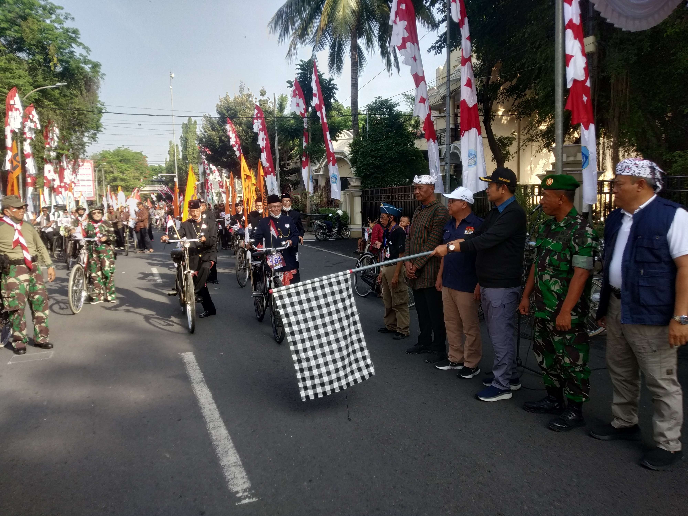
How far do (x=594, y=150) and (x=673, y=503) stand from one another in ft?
16.8

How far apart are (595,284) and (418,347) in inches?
102

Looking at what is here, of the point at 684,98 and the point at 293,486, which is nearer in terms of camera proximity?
the point at 293,486

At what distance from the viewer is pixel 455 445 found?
3615 millimetres

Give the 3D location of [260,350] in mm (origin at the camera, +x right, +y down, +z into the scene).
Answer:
(-1019, 1135, 6164)

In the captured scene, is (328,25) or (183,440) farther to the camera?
(328,25)

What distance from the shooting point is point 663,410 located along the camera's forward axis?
325cm

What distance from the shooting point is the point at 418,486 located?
3.10 metres

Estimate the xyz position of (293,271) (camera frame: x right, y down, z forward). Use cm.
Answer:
(-72, 19, 721)

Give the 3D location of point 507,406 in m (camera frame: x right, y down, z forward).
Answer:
(1.40, 1.27, 4.32)

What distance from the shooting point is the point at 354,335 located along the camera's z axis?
4.34 meters

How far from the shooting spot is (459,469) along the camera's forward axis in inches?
129

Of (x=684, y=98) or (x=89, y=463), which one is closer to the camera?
(x=89, y=463)

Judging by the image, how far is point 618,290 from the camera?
139 inches

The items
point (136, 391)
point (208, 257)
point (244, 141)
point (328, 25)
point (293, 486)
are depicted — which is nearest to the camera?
point (293, 486)

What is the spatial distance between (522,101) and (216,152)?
31.8 meters

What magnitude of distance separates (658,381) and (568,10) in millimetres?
5826

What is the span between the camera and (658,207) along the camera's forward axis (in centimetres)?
322

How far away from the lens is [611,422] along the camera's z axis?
374 cm

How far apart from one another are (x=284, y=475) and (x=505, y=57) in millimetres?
15045

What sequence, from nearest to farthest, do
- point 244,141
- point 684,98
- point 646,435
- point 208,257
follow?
1. point 646,435
2. point 208,257
3. point 684,98
4. point 244,141

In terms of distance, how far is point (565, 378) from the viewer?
152 inches

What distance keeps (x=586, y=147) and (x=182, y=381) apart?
19.5 feet
